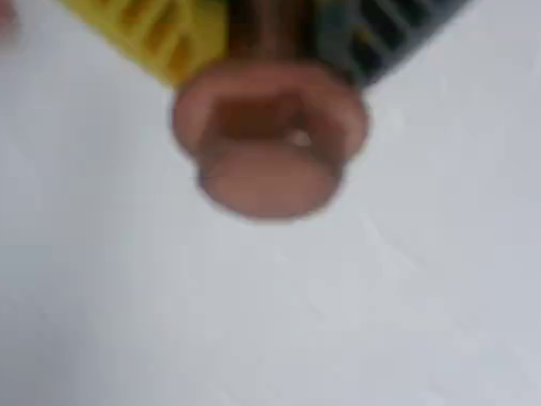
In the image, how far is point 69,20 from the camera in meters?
0.174

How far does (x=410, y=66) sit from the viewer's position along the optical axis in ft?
0.584

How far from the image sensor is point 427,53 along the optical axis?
0.177 m

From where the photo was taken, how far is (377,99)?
0.181 meters

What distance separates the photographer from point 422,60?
0.582ft

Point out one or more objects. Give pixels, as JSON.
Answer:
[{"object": "copper bolt", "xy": [268, 147]}]

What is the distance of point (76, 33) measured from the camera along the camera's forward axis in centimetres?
17.5

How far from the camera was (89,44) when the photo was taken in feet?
0.577
